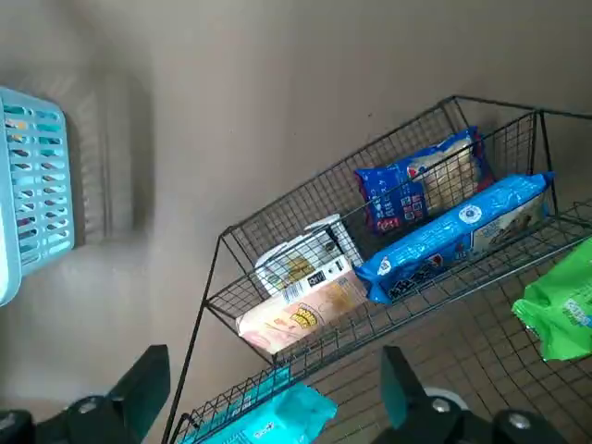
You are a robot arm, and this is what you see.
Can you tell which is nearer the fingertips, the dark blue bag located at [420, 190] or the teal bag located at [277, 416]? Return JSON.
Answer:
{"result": "teal bag"}
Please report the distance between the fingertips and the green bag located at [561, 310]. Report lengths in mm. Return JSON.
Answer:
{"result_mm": 171}
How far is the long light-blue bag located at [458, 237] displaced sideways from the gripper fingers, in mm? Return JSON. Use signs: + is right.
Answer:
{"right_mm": 180}
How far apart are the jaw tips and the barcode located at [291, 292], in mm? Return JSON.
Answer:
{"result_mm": 261}
